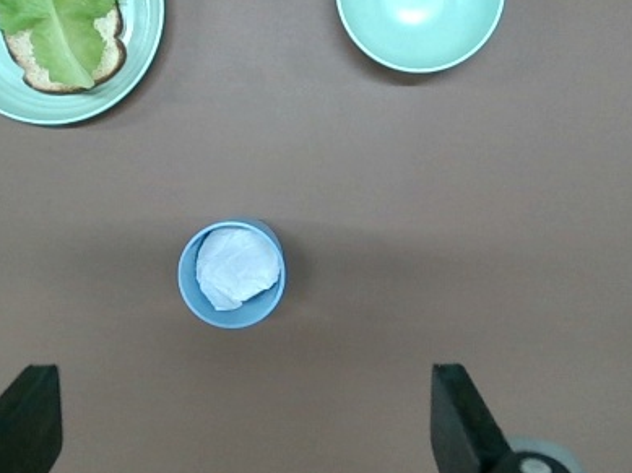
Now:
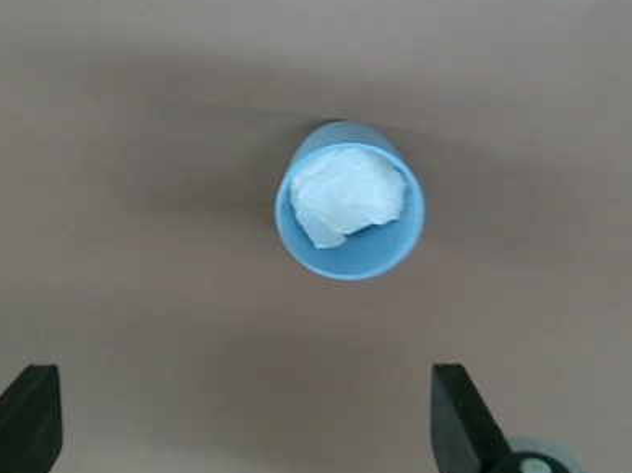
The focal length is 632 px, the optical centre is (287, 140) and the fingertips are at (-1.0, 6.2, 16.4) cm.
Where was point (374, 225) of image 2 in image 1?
[264, 290]
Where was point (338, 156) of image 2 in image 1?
[230, 240]
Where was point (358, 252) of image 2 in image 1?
[251, 310]
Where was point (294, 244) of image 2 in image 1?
[199, 309]
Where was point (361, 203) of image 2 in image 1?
[253, 275]
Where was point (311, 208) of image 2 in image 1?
[213, 282]
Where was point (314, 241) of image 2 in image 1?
[215, 306]
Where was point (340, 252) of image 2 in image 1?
[237, 312]
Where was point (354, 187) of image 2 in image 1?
[246, 263]
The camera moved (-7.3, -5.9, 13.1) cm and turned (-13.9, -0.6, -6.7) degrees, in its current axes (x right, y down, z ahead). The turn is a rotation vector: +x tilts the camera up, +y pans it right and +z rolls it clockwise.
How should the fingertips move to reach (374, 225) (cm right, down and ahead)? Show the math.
In image 1: (264, 290)
Lens distortion: small
Corrected for the turn = (264, 290) rotated by (13.9, 0.6, 6.7) degrees = (263, 131)
Parallax in x = 263 − 374 = -111 px
Pixels from centre = 263 − 287 = -24 px
Depth = (focal length × move right − pixels from centre × move ahead) ÷ parallax = (632 × (-7.3) − (-24) × 13.1) ÷ (-111) = (-4613.6 − (-314.4)) ÷ (-111) = -4299.2 ÷ (-111) = 38.7 cm
Right of the camera = (x − centre x) × depth ÷ focal length = (374 − 287) × 38.7 ÷ 632 = 5.3 cm
Down from the camera = (y − centre y) × depth ÷ focal length = (225 − 140) × 38.7 ÷ 632 = 5.2 cm
From the fingertips = (right, down, depth) − fingertips = (5.3, 5.2, 38.7) − (-1.0, 6.2, 16.4) = (6.3, -1.0, 22.3) cm
Would closing now pinch that exact spot? no
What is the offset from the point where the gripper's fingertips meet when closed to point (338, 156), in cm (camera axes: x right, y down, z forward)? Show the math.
In image 1: (230, 240)
Lens distortion: small
Corrected for the turn = (230, 240) rotated by (13.9, 0.6, 6.7) degrees = (235, 79)
Parallax in x = 235 − 338 = -103 px
Pixels from centre = 235 − 287 = -52 px
Depth = (focal length × move right − pixels from centre × move ahead) ÷ parallax = (632 × (-7.3) − (-52) × 13.1) ÷ (-103) = (-4613.6 − (-681.2)) ÷ (-103) = -3932.4 ÷ (-103) = 38.2 cm
Right of the camera = (x − centre x) × depth ÷ focal length = (338 − 287) × 38.2 ÷ 632 = 3.1 cm
Down from the camera = (y − centre y) × depth ÷ focal length = (156 − 140) × 38.2 ÷ 632 = 1.0 cm
From the fingertips = (right, down, depth) − fingertips = (3.1, 1.0, 38.2) − (-1.0, 6.2, 16.4) = (4.1, -5.2, 21.8) cm
Would closing now pinch that exact spot? no
